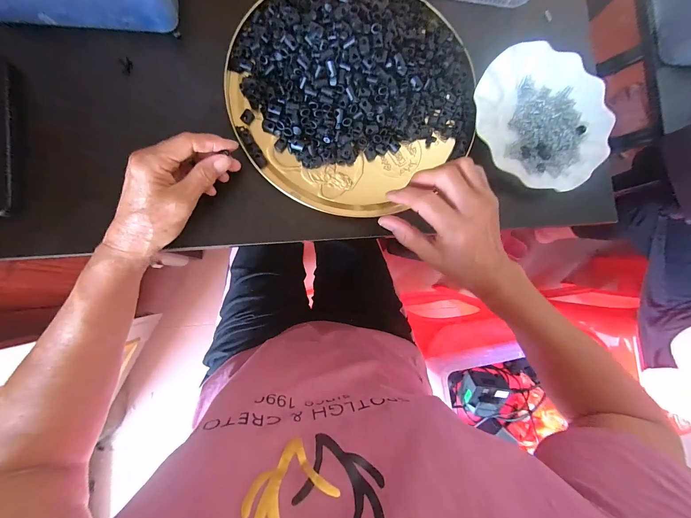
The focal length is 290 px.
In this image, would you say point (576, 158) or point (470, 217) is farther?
point (576, 158)

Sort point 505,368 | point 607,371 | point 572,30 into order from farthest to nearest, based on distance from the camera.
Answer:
point 505,368
point 572,30
point 607,371

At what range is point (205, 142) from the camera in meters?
0.278

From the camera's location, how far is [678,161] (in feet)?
1.328

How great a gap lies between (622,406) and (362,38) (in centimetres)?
44.7

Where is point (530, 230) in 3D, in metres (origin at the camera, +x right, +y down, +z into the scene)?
(0.704, -0.107, 1.119)

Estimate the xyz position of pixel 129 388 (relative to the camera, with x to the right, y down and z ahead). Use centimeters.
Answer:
(-67.0, 40.1, 91.2)

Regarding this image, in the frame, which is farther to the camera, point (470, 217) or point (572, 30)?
point (572, 30)

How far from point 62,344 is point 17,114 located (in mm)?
298

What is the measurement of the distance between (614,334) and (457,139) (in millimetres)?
793

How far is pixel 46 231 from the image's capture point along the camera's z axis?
0.413m

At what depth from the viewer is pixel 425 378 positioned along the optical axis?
493mm

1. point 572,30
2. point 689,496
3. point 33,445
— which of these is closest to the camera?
point 689,496

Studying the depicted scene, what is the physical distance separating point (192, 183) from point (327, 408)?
23.4cm

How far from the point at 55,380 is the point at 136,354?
66.4 cm

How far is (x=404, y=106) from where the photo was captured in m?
0.348

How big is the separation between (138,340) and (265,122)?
0.770 metres

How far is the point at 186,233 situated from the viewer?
1.013 ft

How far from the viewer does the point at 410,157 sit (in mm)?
364

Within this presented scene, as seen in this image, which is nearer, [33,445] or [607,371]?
[33,445]

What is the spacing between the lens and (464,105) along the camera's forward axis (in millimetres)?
368

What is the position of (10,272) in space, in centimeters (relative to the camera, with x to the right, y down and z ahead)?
(-59.5, 2.5, 52.4)

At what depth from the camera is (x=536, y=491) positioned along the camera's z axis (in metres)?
0.180
